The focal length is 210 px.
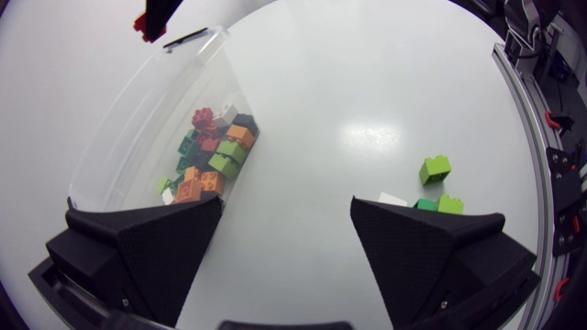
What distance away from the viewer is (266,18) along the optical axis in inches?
24.80

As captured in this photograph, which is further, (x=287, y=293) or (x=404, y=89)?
(x=404, y=89)

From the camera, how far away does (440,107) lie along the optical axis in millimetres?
252

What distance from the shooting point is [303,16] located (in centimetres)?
54.5

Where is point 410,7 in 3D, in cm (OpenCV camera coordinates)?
(37.5, -42.4, 42.8)

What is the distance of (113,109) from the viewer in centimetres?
23.6

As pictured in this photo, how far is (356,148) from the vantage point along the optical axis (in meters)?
0.269

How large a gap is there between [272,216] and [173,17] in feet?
2.265

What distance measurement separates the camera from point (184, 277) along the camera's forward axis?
0.063 m

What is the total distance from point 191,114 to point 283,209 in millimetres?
160

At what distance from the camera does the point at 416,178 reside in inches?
8.61

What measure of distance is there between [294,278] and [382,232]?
0.178 metres

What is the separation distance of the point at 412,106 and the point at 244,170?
0.277 metres

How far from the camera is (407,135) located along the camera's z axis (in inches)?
9.91

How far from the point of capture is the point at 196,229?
7.6 cm

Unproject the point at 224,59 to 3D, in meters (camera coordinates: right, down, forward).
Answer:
(-0.073, -0.109, 0.227)

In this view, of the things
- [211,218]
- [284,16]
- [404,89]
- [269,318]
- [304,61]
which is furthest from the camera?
[284,16]

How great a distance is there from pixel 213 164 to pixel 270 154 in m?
0.091

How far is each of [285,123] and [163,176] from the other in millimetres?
208

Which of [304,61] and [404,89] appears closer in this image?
[404,89]

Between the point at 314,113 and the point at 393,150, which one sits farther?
the point at 314,113

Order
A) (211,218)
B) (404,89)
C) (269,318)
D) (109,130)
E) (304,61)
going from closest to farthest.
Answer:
(211,218)
(269,318)
(109,130)
(404,89)
(304,61)

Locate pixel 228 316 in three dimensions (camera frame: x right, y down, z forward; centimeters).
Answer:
(-7.2, 21.6, 19.7)
